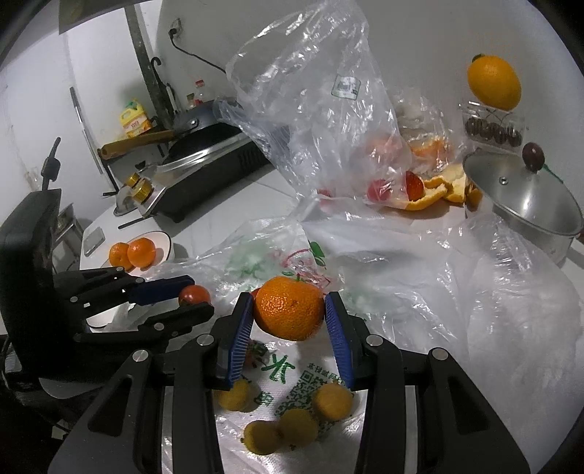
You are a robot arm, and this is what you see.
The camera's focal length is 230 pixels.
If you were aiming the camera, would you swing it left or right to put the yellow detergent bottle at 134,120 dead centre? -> Left.
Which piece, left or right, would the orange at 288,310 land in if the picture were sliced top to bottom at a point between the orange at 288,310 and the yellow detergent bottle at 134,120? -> Right.
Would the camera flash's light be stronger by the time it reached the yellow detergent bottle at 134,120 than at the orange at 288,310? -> No.
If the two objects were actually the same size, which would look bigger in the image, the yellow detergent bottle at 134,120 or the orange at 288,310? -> The orange.
